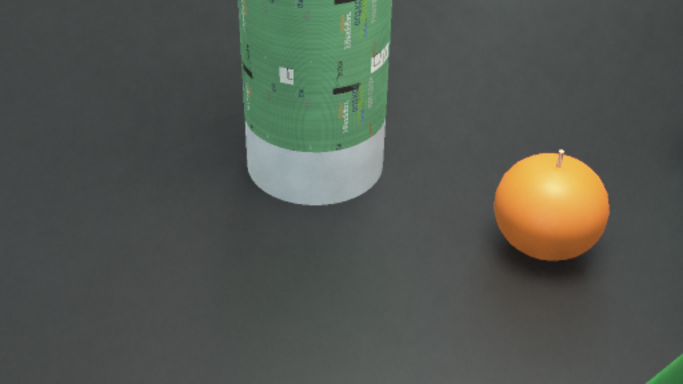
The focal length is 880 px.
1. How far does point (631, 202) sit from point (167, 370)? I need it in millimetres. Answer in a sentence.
My estimate is 295mm.
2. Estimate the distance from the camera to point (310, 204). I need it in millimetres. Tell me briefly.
Roughly 541mm.
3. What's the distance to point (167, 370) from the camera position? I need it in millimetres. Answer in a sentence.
It's about 438mm away.
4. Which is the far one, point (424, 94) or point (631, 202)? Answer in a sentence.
I think point (424, 94).
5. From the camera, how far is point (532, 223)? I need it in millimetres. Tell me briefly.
Roughly 477mm from the viewpoint.
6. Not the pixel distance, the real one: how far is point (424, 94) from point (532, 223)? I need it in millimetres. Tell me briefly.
Estimated: 191mm.
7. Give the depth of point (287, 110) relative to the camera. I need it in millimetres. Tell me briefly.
Roughly 501mm from the viewpoint.
